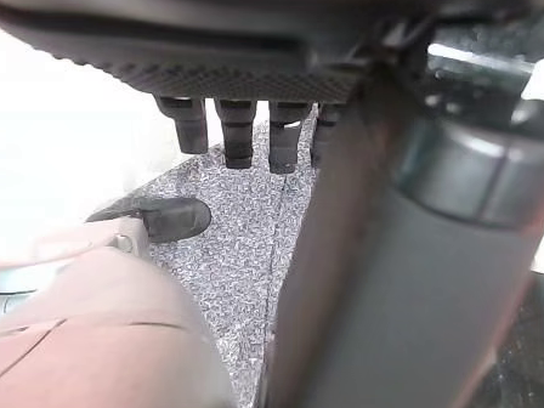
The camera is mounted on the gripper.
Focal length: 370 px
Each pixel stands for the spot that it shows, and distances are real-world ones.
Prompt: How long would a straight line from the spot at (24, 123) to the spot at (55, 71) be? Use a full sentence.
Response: The distance from the spot at (24, 123) to the spot at (55, 71) is 97 millimetres.

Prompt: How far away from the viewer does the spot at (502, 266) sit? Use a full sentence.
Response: From where the picture was taken, the spot at (502, 266) is about 57 millimetres away.

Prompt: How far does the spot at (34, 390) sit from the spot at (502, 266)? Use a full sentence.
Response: Between the spot at (502, 266) and the spot at (34, 390), the distance is 150 millimetres.

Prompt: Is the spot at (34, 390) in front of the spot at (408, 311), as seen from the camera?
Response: no

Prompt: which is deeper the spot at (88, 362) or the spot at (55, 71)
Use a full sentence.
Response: Looking at the spot at (88, 362) and the spot at (55, 71), the one further back is the spot at (55, 71).

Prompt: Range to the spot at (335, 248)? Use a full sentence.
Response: In camera coordinates, the spot at (335, 248) has a depth of 67 millimetres.

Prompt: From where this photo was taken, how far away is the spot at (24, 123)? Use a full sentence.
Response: The camera sees the spot at (24, 123) at a depth of 564 millimetres.

